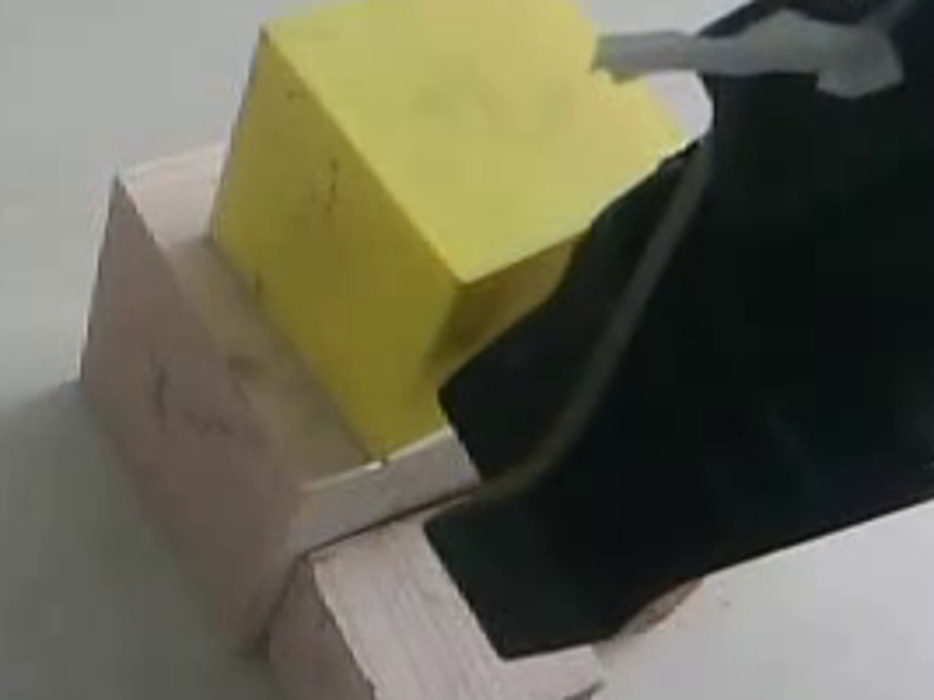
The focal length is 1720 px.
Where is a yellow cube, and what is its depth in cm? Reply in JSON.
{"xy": [432, 141], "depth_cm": 29.7}
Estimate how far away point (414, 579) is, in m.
0.36
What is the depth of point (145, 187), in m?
0.35
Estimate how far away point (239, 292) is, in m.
0.34
